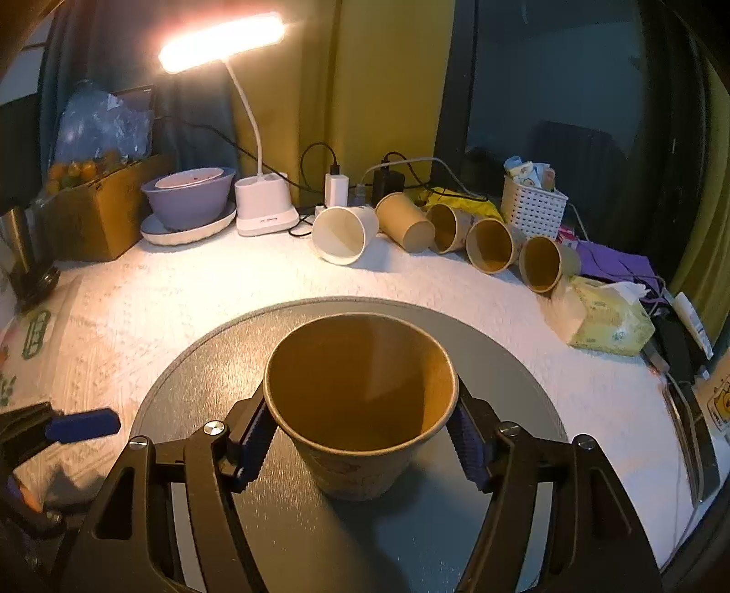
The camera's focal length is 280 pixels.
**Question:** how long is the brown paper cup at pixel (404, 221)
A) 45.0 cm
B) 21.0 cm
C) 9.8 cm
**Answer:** C) 9.8 cm

